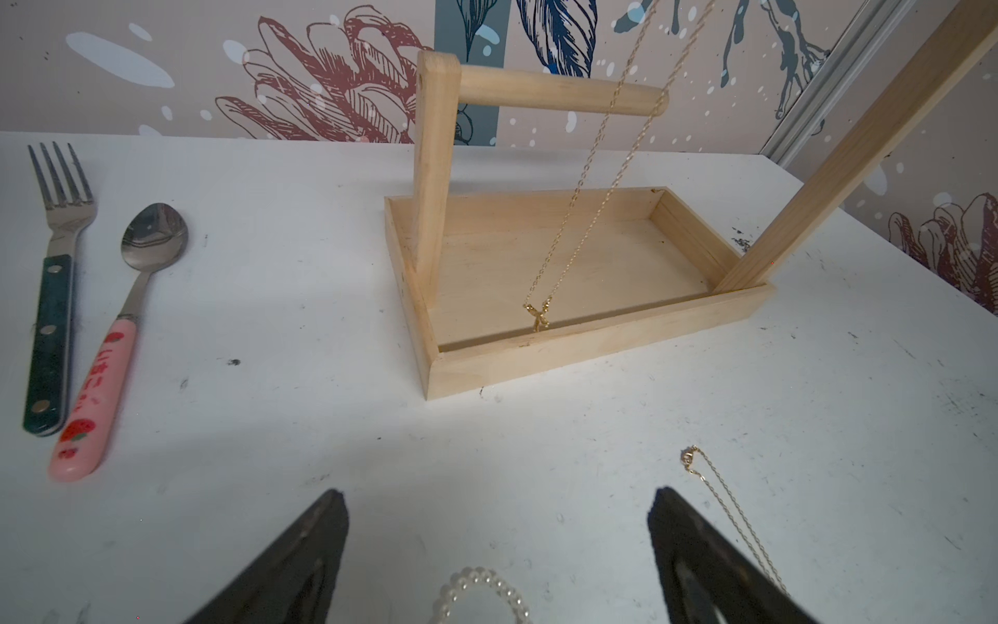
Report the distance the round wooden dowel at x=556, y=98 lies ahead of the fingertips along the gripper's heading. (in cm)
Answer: about 13.9 centimetres
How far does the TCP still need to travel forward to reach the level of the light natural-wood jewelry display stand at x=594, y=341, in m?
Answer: about 0.140 metres
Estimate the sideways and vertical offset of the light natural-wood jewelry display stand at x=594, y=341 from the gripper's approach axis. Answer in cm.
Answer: right 6.7 centimetres; down 4.0 centimetres
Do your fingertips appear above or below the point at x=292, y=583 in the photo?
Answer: above
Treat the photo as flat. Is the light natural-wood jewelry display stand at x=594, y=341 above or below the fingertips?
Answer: above
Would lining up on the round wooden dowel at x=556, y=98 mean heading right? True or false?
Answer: true
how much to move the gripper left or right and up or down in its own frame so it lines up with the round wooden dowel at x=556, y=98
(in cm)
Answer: right 3.0 centimetres; up 9.6 centimetres
